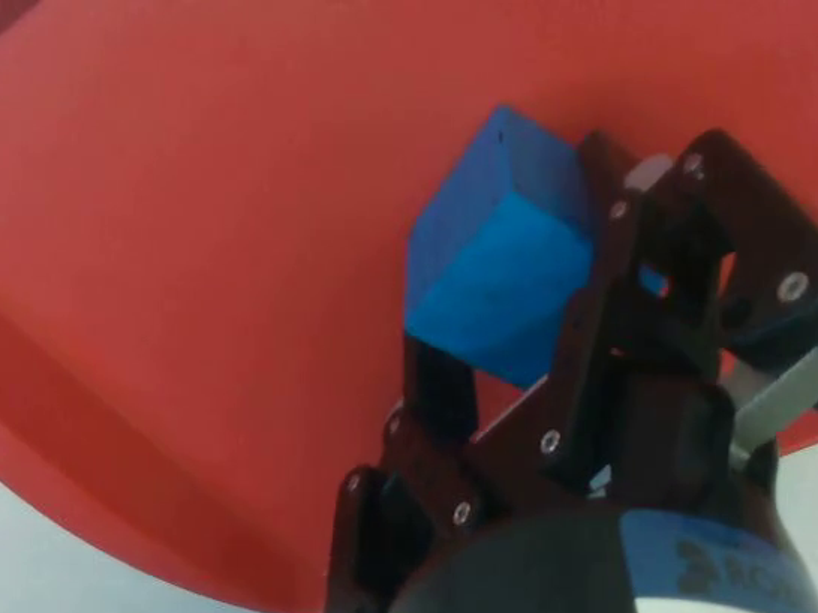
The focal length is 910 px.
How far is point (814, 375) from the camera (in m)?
0.147
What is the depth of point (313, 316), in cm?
30.2
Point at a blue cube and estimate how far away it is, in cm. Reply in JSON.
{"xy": [489, 257], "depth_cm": 21.2}
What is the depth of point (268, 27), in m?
0.239
